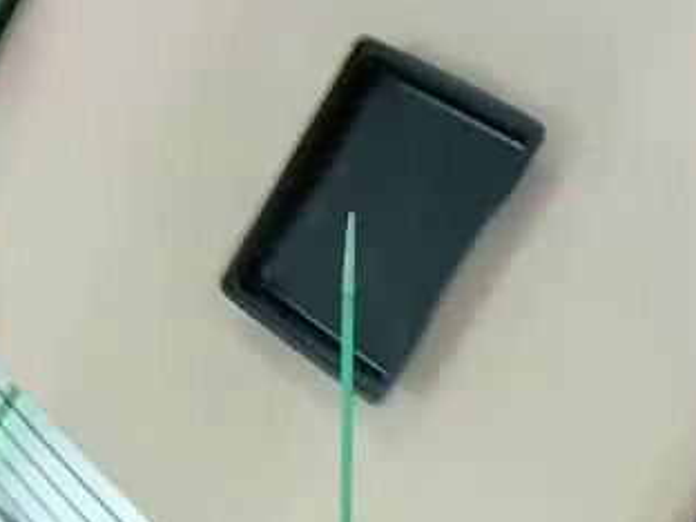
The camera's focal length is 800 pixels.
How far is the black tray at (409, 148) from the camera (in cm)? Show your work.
Real span ≈ 19.1 cm
Opposite edges: (299, 351), (455, 78)
Span in the image = √((455 − 299)² + (351 − 78)²) = 314 px
Distance from the camera = focal length × real span / span in the image = 800 × 19.1 / 314 = 48.7 cm
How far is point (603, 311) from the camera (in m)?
0.43
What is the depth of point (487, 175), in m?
0.46
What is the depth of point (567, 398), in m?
0.44
